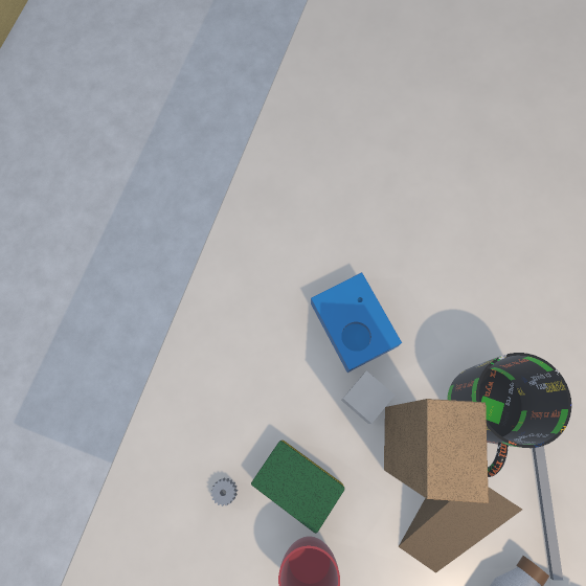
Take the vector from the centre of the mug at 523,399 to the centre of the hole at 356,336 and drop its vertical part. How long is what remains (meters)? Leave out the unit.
0.174

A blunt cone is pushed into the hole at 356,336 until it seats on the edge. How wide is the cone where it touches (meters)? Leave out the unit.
0.036

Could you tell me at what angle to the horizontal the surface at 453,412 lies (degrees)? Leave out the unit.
0

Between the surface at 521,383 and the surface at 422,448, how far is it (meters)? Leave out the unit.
0.256

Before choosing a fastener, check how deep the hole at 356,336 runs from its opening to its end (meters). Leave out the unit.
0.011

